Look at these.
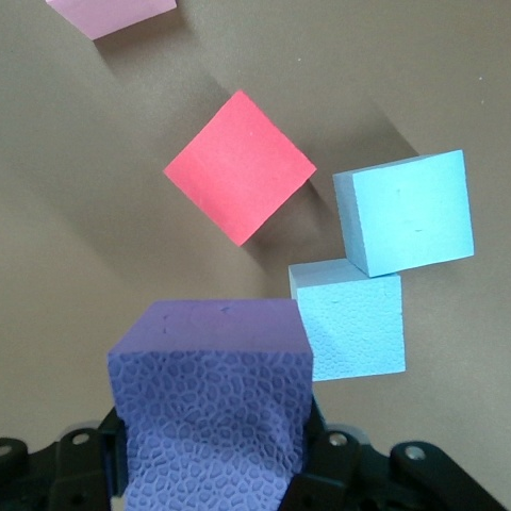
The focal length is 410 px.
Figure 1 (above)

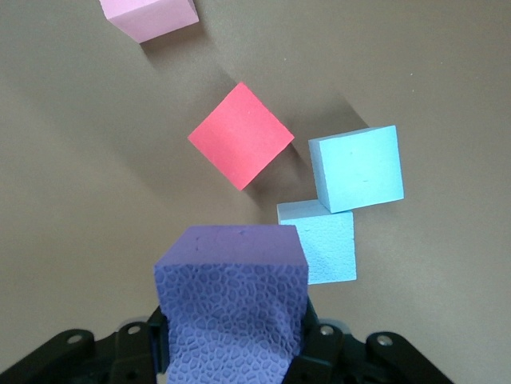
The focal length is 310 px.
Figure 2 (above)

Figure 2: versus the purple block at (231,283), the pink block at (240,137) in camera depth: farther
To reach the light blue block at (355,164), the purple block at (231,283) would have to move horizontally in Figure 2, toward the right.
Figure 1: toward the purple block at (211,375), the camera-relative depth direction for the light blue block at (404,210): closer
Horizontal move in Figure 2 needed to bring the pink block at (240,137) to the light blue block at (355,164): right.
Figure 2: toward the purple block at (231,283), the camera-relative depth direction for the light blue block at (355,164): closer
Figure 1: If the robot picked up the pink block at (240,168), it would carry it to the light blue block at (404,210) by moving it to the right in the frame.
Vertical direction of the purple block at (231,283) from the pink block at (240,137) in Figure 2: down
